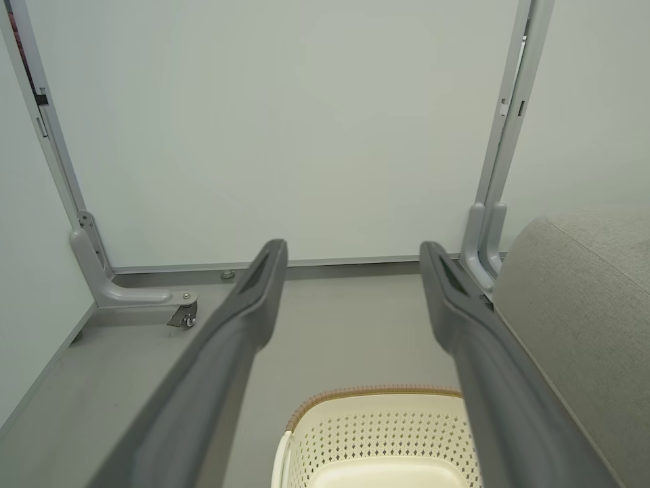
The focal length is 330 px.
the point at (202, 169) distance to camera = 0.754m
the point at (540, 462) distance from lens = 0.049m
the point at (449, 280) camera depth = 0.087m
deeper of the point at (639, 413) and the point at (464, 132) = the point at (464, 132)
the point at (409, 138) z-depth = 0.756m
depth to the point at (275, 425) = 0.599m
